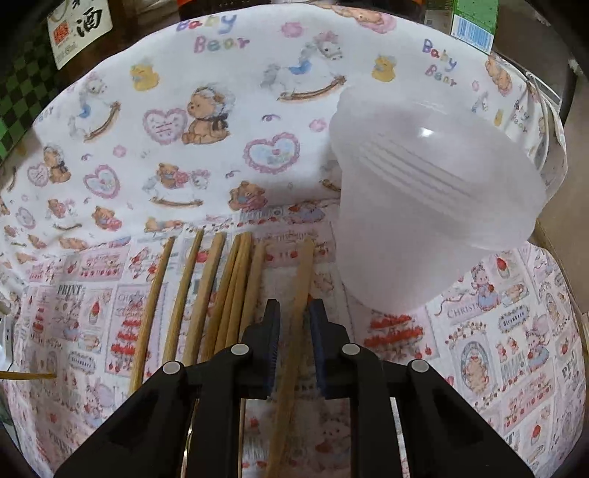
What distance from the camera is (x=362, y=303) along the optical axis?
0.13 metres

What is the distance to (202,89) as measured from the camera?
3.61 inches

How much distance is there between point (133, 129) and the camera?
9.6 cm

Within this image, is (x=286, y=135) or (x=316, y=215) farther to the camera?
(x=316, y=215)

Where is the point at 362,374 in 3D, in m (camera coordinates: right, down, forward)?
(0.022, 0.041, 0.062)

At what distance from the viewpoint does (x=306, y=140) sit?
134 millimetres

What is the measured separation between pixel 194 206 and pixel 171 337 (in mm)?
99

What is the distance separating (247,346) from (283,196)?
0.398ft

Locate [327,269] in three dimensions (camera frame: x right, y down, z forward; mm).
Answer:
(21, 14, 147)

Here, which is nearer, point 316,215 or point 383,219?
point 383,219

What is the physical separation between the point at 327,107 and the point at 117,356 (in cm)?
21.9

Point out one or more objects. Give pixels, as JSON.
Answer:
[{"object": "translucent plastic cup", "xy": [416, 206]}]

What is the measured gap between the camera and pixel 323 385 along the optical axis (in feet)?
0.21

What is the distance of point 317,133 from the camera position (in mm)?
131

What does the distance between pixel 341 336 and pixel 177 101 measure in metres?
0.14

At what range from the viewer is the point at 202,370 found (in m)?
0.07

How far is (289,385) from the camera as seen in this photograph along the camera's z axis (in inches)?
4.15

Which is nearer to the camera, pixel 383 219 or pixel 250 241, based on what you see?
pixel 383 219
